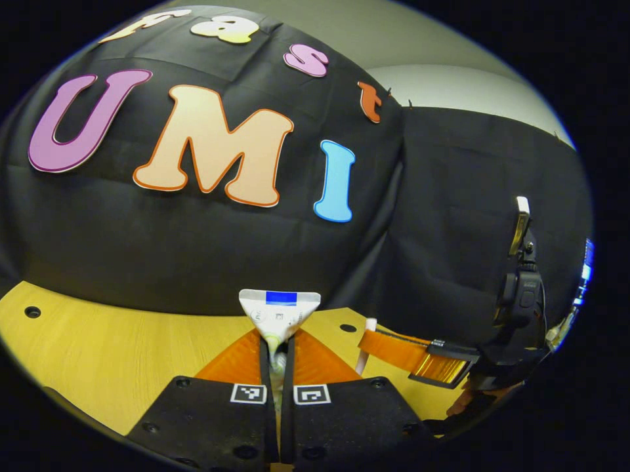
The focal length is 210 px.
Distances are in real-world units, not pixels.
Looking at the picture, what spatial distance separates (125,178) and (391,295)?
988mm

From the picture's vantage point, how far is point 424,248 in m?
0.752

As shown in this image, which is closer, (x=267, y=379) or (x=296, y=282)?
(x=267, y=379)

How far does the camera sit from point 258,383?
6.3 cm

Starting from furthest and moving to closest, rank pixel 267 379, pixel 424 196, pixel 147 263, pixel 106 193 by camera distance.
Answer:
pixel 424 196
pixel 147 263
pixel 106 193
pixel 267 379

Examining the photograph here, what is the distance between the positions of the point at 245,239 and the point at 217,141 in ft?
0.903

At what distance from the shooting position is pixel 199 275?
43.2cm

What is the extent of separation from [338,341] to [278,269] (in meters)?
0.280

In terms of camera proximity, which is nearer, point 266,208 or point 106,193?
point 106,193

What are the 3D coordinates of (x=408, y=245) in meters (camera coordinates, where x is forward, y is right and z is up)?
(0.809, 0.388, -0.041)

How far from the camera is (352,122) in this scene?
65.4 centimetres

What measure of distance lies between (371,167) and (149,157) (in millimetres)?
701

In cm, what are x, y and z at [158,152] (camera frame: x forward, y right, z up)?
(31.4, -31.3, 20.6)

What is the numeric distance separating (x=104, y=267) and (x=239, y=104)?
0.550 meters

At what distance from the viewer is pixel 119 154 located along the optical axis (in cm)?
25.5

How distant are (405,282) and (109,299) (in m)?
0.985

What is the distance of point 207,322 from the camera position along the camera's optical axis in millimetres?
420

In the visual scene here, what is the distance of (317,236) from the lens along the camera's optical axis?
2.040 ft

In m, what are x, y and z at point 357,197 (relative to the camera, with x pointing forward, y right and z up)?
(0.704, 0.148, 0.149)

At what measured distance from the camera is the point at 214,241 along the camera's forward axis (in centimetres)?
44.0

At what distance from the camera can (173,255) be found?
386 millimetres

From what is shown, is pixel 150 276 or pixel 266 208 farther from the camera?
pixel 266 208

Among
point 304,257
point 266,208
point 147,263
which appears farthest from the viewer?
point 304,257
